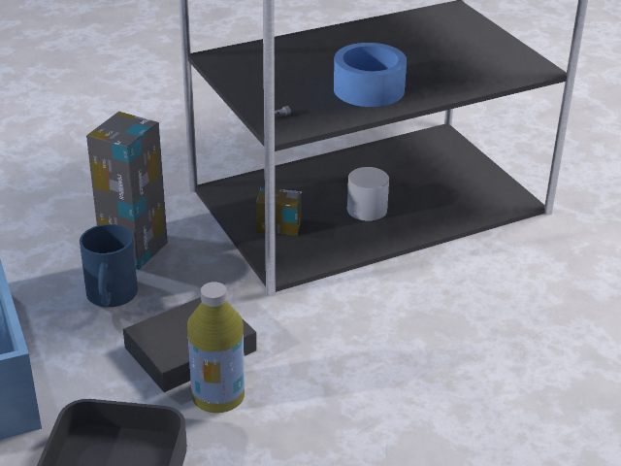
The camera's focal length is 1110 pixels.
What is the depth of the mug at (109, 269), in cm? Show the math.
Real size ≈ 11.4 cm
Edges: (104, 224), (114, 306)
Apparent size = √((114 - 104)² + (306 - 224)²) = 83 px
Distance from the camera = focal length × real size / apparent size = 1110 × 11.4 / 83 = 152.5 cm
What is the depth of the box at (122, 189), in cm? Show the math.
Real size ≈ 9.9 cm
Edges: (93, 192), (163, 187)
Apparent size = √((163 - 93)² + (192 - 187)²) = 70 px
Distance from the camera = focal length × real size / apparent size = 1110 × 9.9 / 70 = 157.0 cm
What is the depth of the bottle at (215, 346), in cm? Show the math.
Real size ≈ 6.4 cm
Edges: (189, 347), (243, 346)
Apparent size = √((243 - 189)² + (347 - 346)²) = 54 px
Distance from the camera = focal length × real size / apparent size = 1110 × 6.4 / 54 = 131.6 cm
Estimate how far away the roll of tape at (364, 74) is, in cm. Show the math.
Real size ≈ 9.6 cm
Edges: (334, 74), (405, 74)
Apparent size = 405 - 334 = 71 px
Distance from the camera = focal length × real size / apparent size = 1110 × 9.6 / 71 = 150.1 cm
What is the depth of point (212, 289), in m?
1.30
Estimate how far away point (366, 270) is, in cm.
160.6
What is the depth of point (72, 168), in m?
1.82
